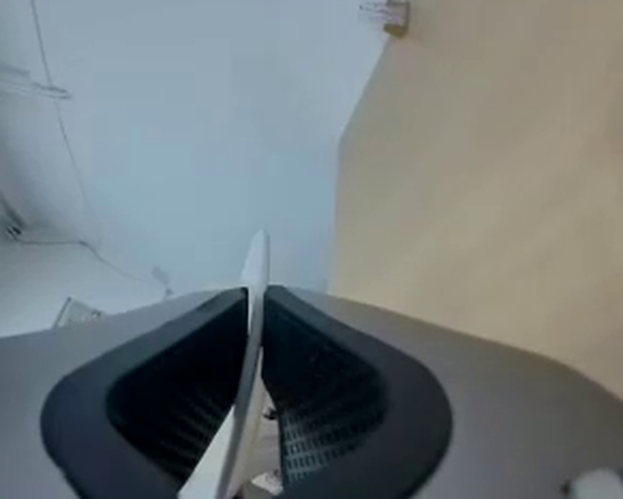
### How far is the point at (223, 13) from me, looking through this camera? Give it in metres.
~0.816 m

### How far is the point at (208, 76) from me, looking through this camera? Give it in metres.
~1.033 m

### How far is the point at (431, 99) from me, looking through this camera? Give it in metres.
~0.559 m

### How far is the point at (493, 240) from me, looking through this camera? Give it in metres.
~0.370 m

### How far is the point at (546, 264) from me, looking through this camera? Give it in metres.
~0.290 m

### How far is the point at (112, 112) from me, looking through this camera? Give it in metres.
~1.246 m

